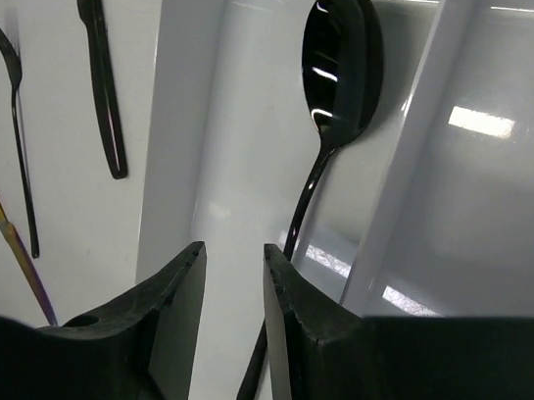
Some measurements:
lateral correction for the black-handled fork near (14, 63):
Left
the black spoon L/R of the fingertips:
Right
the black spoon depth:
12.7 centimeters
forward distance from the fingertips along the approach axis to the black-handled utensil near (103, 85):
12.5 centimeters
left/right shift for the black-handled utensil near (103, 85):
8.4 centimeters to the left
the black-handled fork near (14, 63) forward separation from the gripper tips along the approach axis:
20.3 centimeters
